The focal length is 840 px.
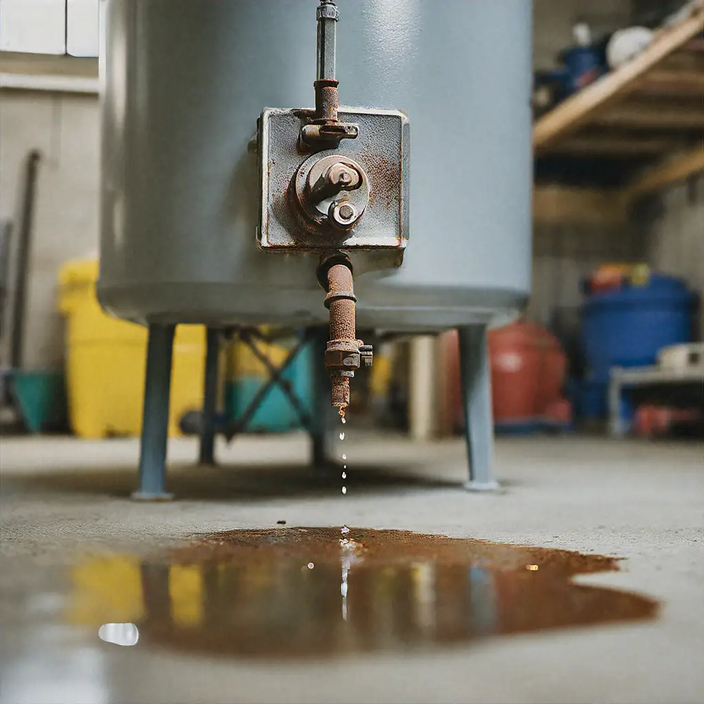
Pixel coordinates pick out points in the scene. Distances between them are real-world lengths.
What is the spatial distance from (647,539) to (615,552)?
116mm

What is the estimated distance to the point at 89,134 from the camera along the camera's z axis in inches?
178

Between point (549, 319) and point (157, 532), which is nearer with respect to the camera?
point (157, 532)

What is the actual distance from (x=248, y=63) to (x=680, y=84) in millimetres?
2511

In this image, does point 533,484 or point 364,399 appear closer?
point 533,484

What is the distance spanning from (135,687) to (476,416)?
1.17 meters

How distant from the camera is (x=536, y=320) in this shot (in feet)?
15.9

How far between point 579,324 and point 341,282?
3.81 meters

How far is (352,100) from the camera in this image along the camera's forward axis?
1376 mm

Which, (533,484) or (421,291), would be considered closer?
(421,291)

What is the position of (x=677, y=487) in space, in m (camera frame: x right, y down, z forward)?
(0.68, 0.28, 1.75)

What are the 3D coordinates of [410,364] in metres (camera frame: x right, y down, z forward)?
(0.26, 0.06, 3.75)

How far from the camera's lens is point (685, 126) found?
396 centimetres

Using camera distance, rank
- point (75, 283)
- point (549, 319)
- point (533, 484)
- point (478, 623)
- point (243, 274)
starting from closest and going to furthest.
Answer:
point (478, 623), point (243, 274), point (533, 484), point (75, 283), point (549, 319)

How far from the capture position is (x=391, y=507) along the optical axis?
1.44 metres

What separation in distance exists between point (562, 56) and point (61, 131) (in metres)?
2.62

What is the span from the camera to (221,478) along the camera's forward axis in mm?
1960

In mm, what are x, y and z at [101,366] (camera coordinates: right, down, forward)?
(-1128, 67, 3764)

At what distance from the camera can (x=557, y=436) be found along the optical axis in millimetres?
3727

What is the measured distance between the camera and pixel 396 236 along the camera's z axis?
1.33 metres

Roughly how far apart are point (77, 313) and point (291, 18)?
2722 millimetres

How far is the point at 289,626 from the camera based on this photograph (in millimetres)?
710

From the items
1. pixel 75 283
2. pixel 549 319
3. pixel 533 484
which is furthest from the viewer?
pixel 549 319
